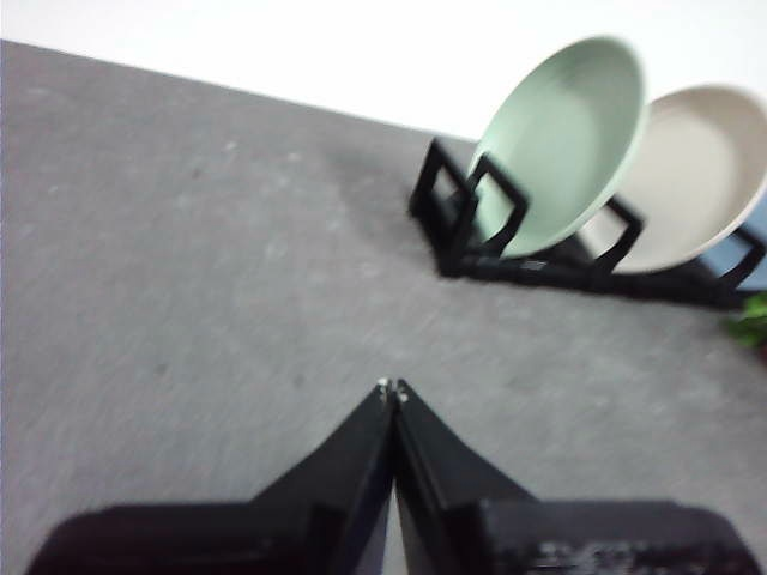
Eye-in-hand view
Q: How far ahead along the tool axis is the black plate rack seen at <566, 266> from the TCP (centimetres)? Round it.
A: Around 36 centimeters
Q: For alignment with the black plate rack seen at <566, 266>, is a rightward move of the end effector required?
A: Yes
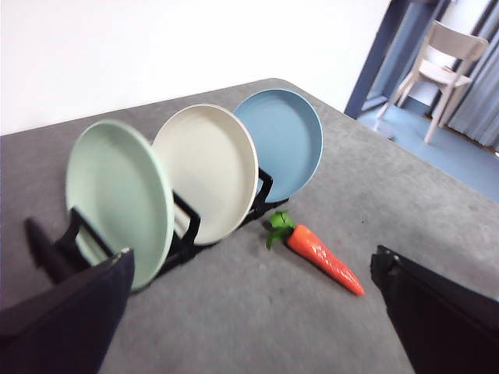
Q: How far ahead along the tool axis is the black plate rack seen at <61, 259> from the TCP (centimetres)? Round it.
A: Around 26 centimeters
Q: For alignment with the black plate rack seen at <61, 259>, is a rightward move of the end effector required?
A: No
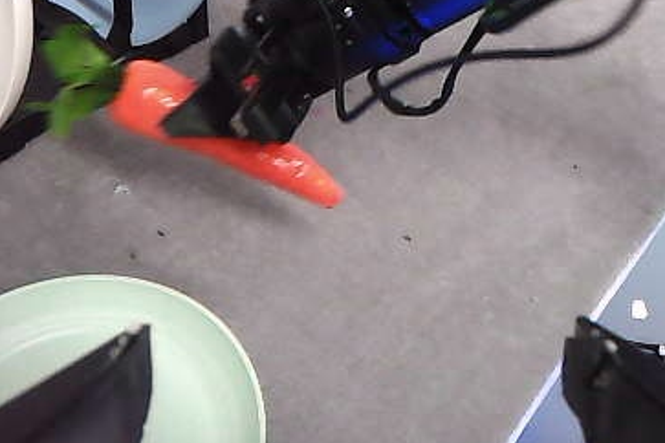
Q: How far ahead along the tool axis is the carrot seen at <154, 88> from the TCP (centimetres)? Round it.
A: Around 39 centimeters
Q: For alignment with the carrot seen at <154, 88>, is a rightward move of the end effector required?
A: No
